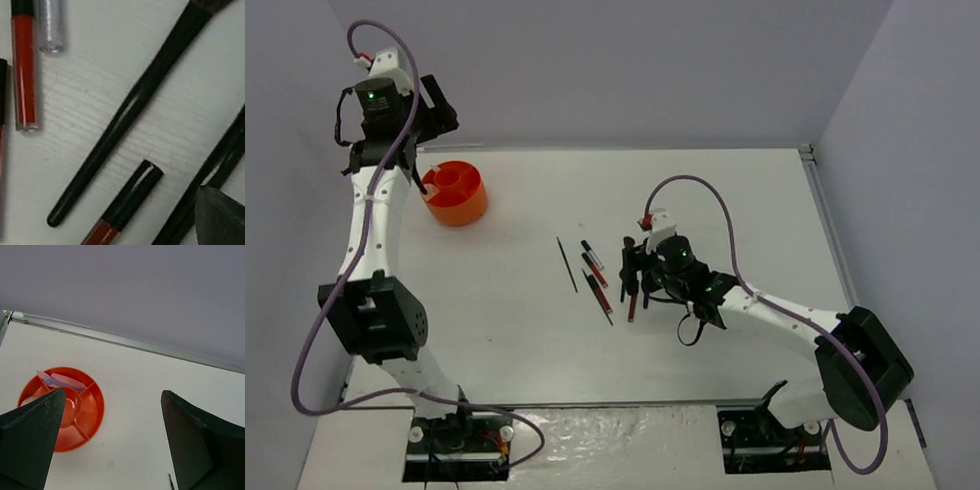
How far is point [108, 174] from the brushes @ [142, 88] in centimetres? About 4.9 centimeters
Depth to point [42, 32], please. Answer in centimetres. About 25.7 centimeters
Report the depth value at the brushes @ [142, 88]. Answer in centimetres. About 24.6 centimeters
